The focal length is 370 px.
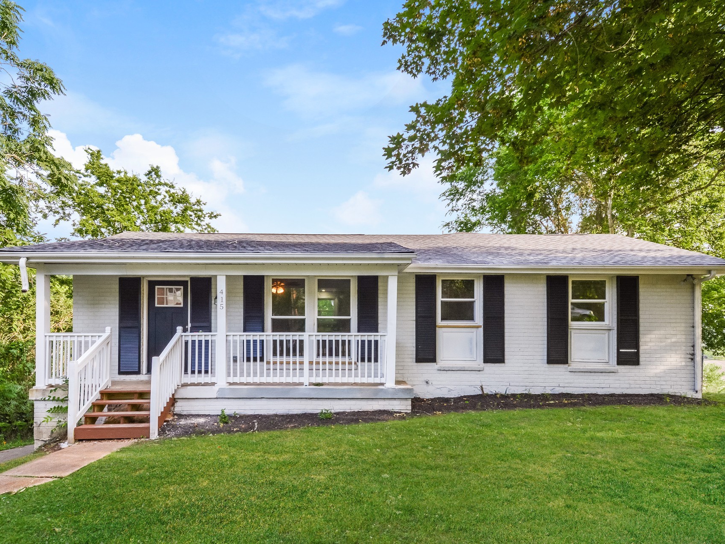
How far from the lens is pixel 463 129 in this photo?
4.19 meters

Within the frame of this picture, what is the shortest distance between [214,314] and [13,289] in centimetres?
895

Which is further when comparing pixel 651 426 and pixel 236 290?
pixel 236 290

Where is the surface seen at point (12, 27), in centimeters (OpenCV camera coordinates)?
(-1109, -774, 1178)

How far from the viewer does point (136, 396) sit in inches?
265

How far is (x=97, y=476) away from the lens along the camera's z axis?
427cm

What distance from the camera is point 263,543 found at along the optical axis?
2944mm

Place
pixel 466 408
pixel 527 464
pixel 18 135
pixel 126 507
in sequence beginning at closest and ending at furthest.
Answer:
pixel 126 507, pixel 527 464, pixel 466 408, pixel 18 135

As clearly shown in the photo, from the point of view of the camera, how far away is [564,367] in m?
8.05

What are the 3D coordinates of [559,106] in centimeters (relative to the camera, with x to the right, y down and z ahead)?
(229, -192, 421)

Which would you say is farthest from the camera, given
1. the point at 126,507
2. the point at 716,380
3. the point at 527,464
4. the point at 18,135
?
the point at 716,380

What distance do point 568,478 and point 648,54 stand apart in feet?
15.0

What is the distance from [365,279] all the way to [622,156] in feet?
16.5

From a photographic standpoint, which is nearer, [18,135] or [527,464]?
[527,464]

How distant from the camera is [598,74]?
13.3ft

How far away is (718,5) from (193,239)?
358 inches

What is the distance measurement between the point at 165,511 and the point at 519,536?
317 cm

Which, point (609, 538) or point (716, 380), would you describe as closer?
point (609, 538)

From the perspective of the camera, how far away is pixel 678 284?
8.02 m

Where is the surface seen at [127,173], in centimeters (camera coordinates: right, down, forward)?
(-1271, -536, 2001)

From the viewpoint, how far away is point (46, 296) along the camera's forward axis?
6.73 metres

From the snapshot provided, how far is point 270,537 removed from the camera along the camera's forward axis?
3.03 meters

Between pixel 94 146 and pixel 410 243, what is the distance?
730 inches
